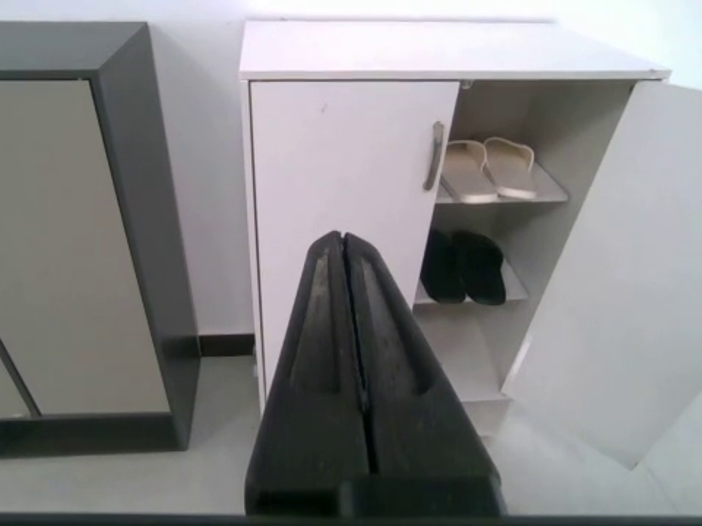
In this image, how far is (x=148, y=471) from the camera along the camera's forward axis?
3.137ft

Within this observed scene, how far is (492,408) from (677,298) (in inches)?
18.23

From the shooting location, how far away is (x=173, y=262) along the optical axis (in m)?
0.895

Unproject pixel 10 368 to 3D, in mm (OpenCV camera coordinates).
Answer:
(-582, 181, 768)

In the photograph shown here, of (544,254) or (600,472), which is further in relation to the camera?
(600,472)

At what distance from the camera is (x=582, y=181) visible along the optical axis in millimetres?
741

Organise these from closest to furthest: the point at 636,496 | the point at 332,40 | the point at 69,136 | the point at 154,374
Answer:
1. the point at 69,136
2. the point at 332,40
3. the point at 154,374
4. the point at 636,496

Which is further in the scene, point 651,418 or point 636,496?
point 636,496

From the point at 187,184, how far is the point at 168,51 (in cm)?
24.4

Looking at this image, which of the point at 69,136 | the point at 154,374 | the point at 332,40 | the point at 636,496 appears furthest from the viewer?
the point at 636,496

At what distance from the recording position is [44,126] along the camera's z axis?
21.02 inches

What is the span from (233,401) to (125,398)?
286mm

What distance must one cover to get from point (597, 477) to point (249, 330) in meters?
0.835

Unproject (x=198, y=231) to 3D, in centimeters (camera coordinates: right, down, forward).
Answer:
(-32.2, -6.6, 98.5)

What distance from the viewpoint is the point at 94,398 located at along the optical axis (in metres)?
0.843

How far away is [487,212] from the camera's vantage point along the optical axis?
1.045 m

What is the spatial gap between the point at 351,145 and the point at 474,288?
42.1 centimetres

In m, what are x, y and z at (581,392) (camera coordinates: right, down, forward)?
(0.399, 0.227, 0.889)

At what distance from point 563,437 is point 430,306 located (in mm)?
412

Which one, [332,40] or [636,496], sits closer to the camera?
[332,40]

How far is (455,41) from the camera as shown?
0.700 metres

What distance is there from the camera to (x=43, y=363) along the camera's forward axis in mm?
772

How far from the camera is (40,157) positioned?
0.555 meters
